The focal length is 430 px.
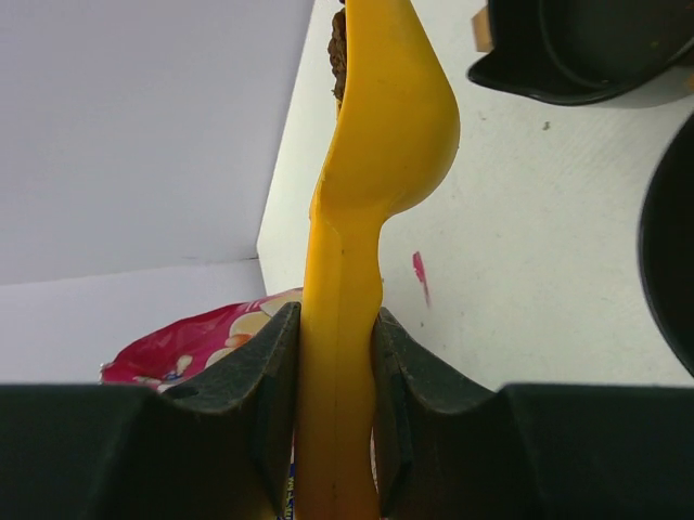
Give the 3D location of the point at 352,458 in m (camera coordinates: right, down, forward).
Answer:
(0.002, 0.050, 0.107)

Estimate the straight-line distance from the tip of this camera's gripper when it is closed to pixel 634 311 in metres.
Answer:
0.160

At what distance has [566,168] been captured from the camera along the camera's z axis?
240mm

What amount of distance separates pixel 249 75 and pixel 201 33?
10.1 cm

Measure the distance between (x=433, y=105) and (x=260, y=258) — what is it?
0.973m

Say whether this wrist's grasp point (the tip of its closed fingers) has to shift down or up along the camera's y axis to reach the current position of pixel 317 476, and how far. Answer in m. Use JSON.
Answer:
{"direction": "down", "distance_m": 0.035}

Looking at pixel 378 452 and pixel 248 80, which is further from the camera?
pixel 248 80

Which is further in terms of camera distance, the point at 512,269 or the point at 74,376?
the point at 74,376

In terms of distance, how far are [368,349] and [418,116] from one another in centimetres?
7.3

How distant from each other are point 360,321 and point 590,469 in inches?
3.60

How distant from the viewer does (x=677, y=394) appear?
3.3 centimetres

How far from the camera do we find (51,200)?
781 mm

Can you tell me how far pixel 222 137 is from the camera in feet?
2.574

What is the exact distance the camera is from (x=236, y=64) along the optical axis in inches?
26.22

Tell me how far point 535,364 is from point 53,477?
0.290 meters

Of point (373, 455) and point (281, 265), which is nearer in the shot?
point (373, 455)

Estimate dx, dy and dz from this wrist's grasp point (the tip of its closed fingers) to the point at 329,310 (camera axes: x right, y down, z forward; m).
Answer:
(-0.001, -0.004, -0.029)

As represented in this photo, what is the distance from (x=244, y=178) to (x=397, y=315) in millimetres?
573

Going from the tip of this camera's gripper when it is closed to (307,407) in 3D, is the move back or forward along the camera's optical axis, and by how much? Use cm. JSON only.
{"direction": "back", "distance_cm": 3.9}

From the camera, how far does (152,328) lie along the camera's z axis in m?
0.975

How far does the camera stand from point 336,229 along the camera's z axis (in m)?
0.127

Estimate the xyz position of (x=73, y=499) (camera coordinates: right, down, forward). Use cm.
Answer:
(-1.8, 1.6, 2.8)

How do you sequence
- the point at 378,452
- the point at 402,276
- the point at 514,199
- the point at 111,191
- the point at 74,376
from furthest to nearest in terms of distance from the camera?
1. the point at 74,376
2. the point at 111,191
3. the point at 402,276
4. the point at 514,199
5. the point at 378,452

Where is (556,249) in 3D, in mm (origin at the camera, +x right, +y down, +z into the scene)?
(126, -5, 251)

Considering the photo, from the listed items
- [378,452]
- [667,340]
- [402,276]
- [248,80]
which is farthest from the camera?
[248,80]

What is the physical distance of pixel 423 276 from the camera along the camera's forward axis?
389mm

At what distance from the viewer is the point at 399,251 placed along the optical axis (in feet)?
1.398
